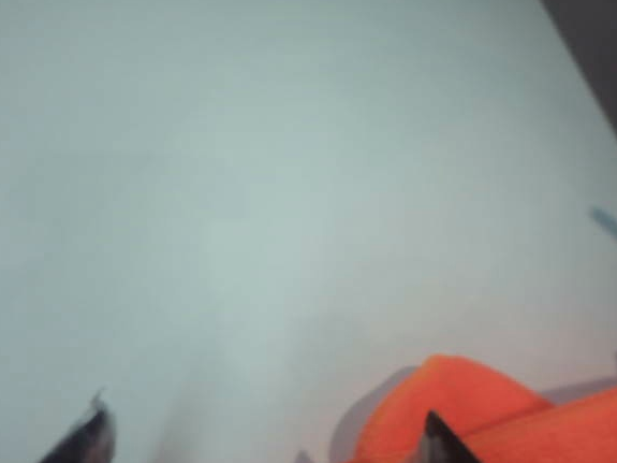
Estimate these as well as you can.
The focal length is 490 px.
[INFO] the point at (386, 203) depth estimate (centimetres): 23
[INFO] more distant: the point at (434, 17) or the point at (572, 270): point at (434, 17)
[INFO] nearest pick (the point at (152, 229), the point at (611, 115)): point at (152, 229)
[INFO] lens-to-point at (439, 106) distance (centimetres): 32
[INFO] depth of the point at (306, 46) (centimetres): 31
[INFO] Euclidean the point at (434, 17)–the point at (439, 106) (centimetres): 16
